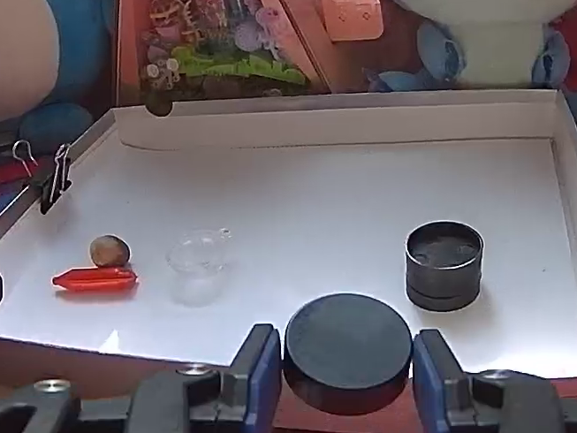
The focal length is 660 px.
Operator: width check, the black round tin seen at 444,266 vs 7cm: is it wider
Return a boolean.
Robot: false
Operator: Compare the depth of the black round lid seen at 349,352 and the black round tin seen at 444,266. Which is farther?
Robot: the black round tin
